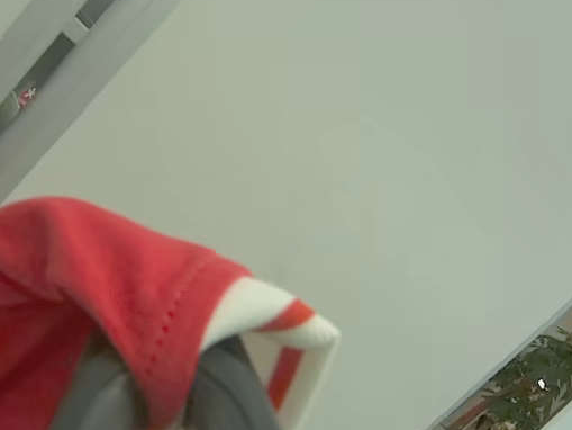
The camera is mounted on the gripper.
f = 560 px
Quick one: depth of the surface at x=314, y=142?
60.6 centimetres

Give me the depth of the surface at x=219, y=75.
50.4 centimetres

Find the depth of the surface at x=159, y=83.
47.4 centimetres

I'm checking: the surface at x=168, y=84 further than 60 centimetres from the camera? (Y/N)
N

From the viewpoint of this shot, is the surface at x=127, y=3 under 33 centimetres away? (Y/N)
N

